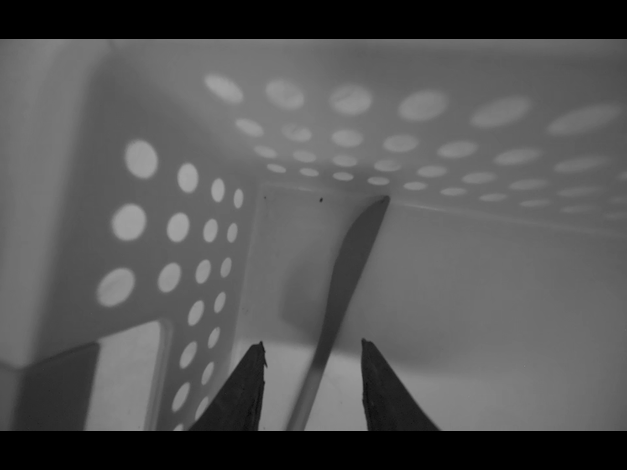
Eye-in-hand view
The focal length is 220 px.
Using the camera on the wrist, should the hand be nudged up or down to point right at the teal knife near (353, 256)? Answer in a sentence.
Seen from the hand camera, aiming at the teal knife near (353, 256) calls for a shift up.
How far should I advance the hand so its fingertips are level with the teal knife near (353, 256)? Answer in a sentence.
For the fingertips to be even with the teal knife near (353, 256), the arm must advance 2.7 cm.
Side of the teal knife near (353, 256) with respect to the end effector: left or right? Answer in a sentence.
With the gripper as reference, the teal knife near (353, 256) sits to the right.
